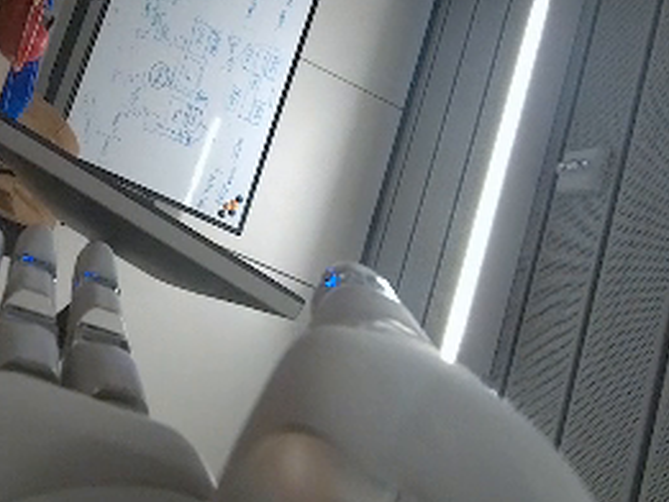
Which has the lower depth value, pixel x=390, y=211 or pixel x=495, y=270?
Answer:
Between pixel x=390, y=211 and pixel x=495, y=270, the one more in the foreground is pixel x=495, y=270.
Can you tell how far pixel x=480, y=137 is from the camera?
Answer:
The distance between the lens and pixel x=480, y=137 is 2.39 metres.
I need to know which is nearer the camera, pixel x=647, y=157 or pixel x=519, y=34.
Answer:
In the comparison between pixel x=647, y=157 and pixel x=519, y=34, the closer to the camera is pixel x=647, y=157.
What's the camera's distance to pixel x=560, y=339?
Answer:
Pixel x=560, y=339 lies at roughly 1.85 metres from the camera.
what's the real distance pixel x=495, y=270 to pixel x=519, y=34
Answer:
The direct distance between pixel x=495, y=270 and pixel x=519, y=34 works out to 0.90 metres.
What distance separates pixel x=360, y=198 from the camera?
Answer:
The camera depth at pixel x=360, y=198 is 2.69 metres.
